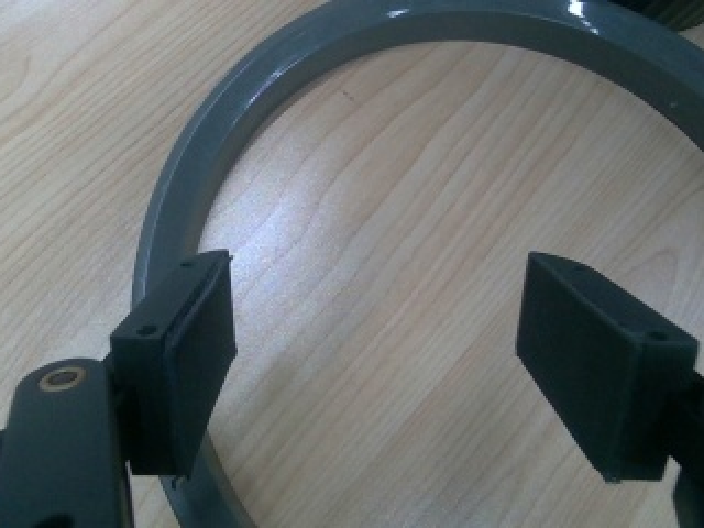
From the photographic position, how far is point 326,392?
15.9cm

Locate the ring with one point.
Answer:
(199, 166)

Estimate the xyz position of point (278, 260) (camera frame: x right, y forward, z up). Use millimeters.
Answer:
(-26, 169, 1)

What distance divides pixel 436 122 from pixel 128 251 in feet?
0.417

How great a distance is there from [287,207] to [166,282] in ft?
0.302

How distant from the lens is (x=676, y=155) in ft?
0.665

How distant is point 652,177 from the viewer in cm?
19.8

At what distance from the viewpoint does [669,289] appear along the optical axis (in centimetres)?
18.5

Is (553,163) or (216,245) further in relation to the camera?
(553,163)

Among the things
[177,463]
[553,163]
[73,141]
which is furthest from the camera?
[553,163]

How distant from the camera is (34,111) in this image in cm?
17.4

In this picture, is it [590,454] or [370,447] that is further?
[370,447]

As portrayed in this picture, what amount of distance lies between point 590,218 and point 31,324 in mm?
206

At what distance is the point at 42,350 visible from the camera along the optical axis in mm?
151

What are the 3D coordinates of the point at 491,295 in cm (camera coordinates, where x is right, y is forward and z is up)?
(5.1, 17.5, -1.2)

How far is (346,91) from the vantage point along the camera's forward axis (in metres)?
0.192

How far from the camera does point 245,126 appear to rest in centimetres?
17.3

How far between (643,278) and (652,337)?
0.133 m
